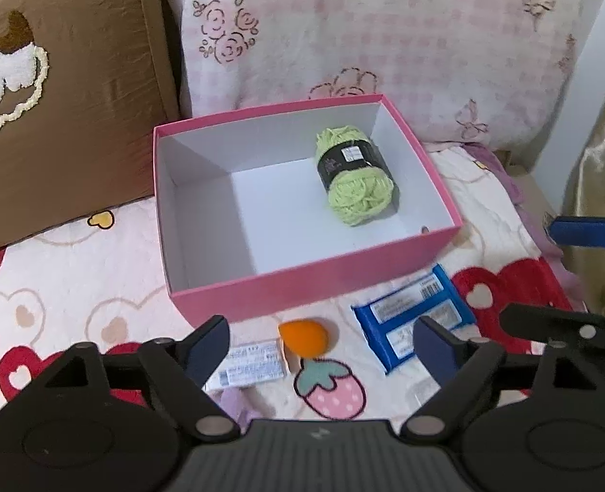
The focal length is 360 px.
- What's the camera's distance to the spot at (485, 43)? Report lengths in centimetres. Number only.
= 38.0
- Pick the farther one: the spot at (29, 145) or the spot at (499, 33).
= spot at (499, 33)
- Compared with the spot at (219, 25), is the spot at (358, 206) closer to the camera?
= no
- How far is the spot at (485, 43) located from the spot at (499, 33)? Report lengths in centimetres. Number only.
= 2.8
